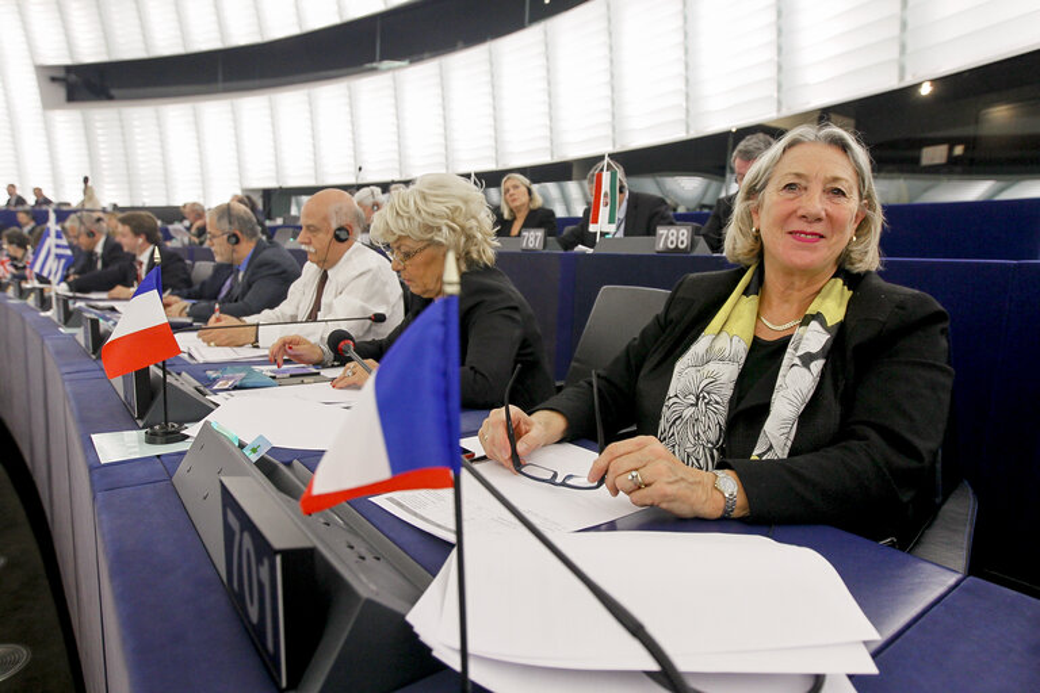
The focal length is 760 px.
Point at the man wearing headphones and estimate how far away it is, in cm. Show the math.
Location: (324, 283)
Opposite edges: (215, 345), (370, 248)
Size in pixels = sqrt((370 - 215)^2 + (345 - 248)^2) = 183 px
Physical size ≈ 45.0 cm
Distance = focal length * physical size / size in pixels = 760 * 45.0 / 183 = 186.9 cm
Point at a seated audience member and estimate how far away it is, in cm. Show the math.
Location: (776, 368)
Opposite edges: (634, 502), (878, 263)
Size in pixels = sqrt((878 - 634)^2 + (502 - 263)^2) = 342 px
Physical size ≈ 39.3 cm
Distance = focal length * physical size / size in pixels = 760 * 39.3 / 342 = 87.3 cm
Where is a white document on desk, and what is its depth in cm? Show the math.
Location: (664, 593)
Opposite edges: (416, 605), (871, 626)
Size in pixels = sqrt((871 - 416)^2 + (626 - 605)^2) = 455 px
Physical size ≈ 29.4 cm
Distance = focal length * physical size / size in pixels = 760 * 29.4 / 455 = 49.1 cm
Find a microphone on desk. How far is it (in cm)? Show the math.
Location: (291, 321)
Opposite edges: (183, 329), (383, 316)
Size in pixels = sqrt((383 - 183)^2 + (329 - 316)^2) = 200 px
Physical size ≈ 45.3 cm
Distance = focal length * physical size / size in pixels = 760 * 45.3 / 200 = 172.1 cm
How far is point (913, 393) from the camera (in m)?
0.771
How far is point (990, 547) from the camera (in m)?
1.138
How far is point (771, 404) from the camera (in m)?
0.863
